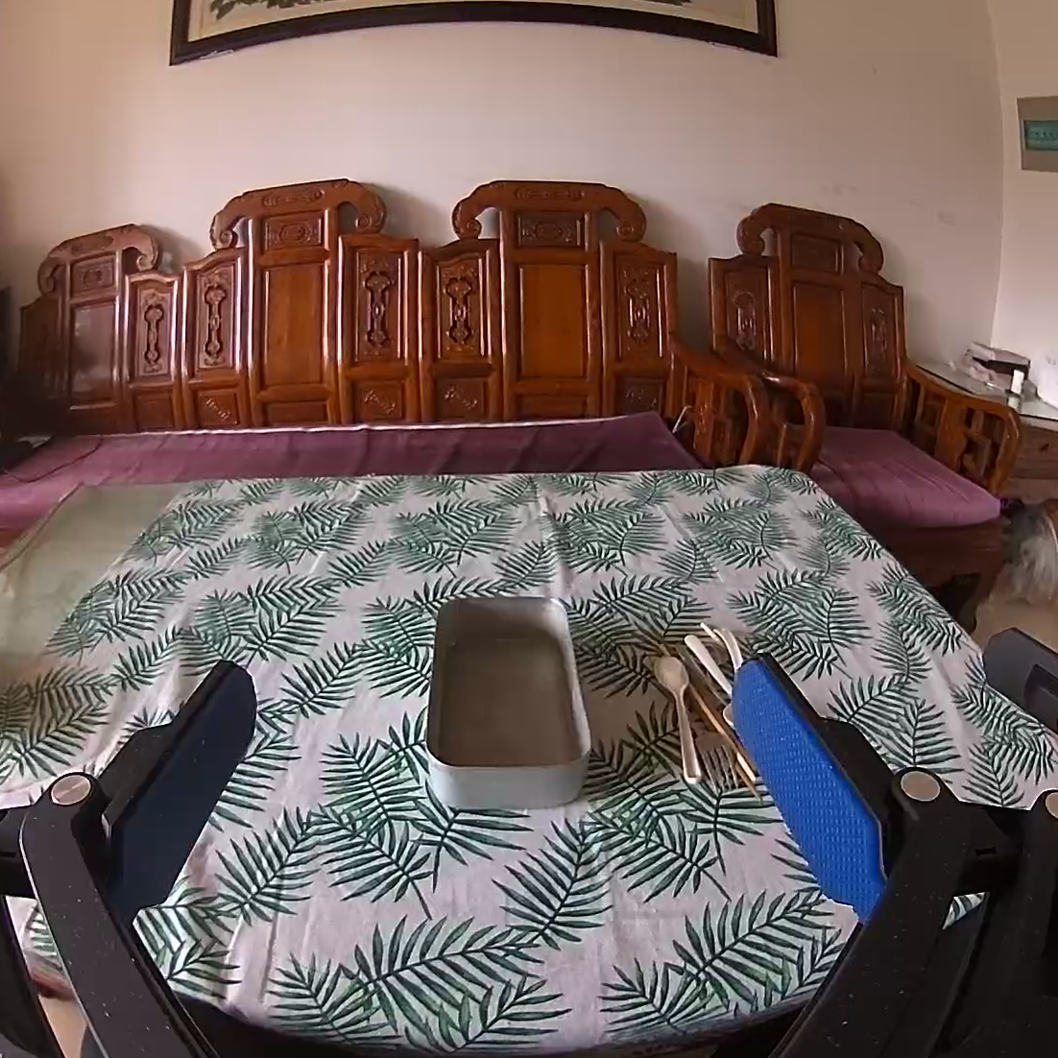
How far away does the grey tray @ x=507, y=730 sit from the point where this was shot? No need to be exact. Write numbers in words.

forty-eight centimetres

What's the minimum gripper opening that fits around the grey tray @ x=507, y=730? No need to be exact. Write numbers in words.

fourteen centimetres

